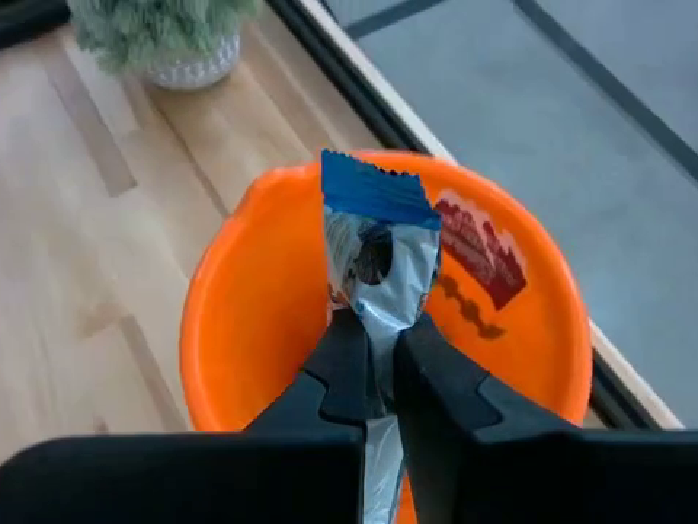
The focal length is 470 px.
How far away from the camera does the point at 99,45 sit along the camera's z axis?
321mm

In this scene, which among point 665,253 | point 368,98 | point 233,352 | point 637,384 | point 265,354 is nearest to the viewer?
point 233,352

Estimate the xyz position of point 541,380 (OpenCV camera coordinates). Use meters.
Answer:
(0.084, 0.052, 0.206)

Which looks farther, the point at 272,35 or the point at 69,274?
the point at 272,35

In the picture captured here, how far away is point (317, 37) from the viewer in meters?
0.420

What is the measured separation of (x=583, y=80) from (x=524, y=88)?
19.8 cm

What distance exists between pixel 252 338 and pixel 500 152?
4.227ft

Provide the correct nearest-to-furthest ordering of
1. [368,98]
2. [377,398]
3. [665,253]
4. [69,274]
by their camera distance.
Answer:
[377,398]
[69,274]
[368,98]
[665,253]

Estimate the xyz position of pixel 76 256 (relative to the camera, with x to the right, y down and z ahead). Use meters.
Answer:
(-0.204, -0.004, 0.352)

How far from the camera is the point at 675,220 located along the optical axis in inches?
50.85

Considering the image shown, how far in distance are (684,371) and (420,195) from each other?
1323 millimetres

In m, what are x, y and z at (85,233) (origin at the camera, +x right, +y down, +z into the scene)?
(-0.202, -0.022, 0.359)

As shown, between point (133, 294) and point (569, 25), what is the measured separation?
5.697ft

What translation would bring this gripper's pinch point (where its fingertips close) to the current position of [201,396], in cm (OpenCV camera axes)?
(-6.7, 3.4, 7.4)

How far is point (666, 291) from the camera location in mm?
1210

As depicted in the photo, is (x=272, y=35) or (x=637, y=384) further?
(x=272, y=35)

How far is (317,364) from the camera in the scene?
3.10 inches

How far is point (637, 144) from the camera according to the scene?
1391 millimetres

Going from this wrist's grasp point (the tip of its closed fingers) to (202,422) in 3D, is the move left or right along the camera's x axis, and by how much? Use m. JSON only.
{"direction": "left", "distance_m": 0.066}

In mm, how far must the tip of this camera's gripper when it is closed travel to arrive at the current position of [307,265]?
170

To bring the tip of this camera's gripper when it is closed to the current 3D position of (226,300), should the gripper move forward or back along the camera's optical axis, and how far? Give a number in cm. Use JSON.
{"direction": "forward", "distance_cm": 10.6}

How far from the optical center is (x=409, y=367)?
0.082 metres

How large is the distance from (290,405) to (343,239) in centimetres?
4.5

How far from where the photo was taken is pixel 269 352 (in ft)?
0.888

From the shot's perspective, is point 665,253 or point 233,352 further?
point 665,253

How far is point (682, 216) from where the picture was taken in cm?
129.6

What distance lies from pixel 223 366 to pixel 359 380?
0.147 meters
